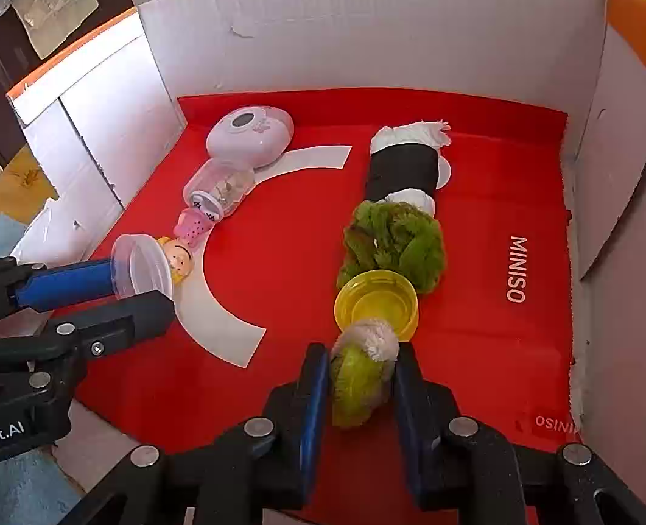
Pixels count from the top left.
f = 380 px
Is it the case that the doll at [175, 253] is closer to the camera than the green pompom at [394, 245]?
nope

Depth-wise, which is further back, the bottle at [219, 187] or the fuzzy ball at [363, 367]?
the bottle

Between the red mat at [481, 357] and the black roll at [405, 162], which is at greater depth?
the black roll

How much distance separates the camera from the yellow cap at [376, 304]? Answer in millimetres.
approximately 138 mm

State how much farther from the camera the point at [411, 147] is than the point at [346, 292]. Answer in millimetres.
approximately 33 mm

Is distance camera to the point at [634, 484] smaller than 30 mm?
nope

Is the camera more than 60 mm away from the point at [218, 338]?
yep

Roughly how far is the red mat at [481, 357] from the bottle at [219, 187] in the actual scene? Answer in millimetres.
approximately 147 mm

